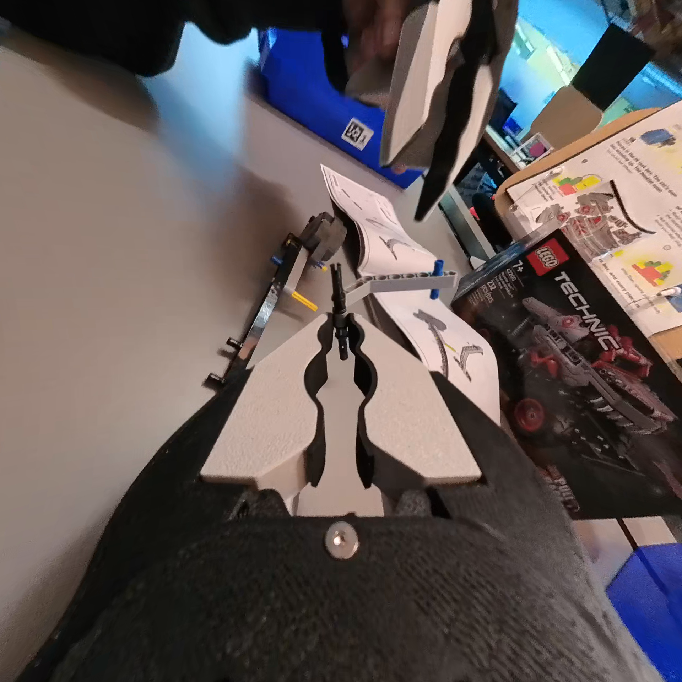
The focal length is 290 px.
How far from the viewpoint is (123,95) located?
236mm

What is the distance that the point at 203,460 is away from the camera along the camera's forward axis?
67mm

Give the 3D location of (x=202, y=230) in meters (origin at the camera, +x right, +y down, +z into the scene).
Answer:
(-0.103, -0.082, 0.214)

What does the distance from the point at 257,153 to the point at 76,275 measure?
0.232m

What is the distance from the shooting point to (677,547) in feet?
1.030

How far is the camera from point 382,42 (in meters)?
0.154

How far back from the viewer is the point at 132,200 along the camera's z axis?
0.631 feet

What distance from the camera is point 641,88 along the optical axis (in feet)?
14.664

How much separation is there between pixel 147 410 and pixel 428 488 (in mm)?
138

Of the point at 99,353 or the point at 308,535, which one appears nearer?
the point at 308,535

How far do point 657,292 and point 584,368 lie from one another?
0.179 metres

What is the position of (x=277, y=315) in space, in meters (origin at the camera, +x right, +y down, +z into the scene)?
(-0.047, -0.019, 0.215)

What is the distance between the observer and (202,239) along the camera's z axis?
21.0 cm

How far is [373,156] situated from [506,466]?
51.0cm

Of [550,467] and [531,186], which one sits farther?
[531,186]

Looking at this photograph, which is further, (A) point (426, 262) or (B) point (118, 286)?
(A) point (426, 262)

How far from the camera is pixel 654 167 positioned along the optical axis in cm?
37.7

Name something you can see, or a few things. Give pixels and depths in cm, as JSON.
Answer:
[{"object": "blue pin", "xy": [438, 273], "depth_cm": 16.2}, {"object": "grey bent beam", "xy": [406, 280], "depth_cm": 16.3}, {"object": "black pin", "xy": [339, 313], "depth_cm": 14.0}, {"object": "blue bin", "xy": [313, 96], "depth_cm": 37.5}]
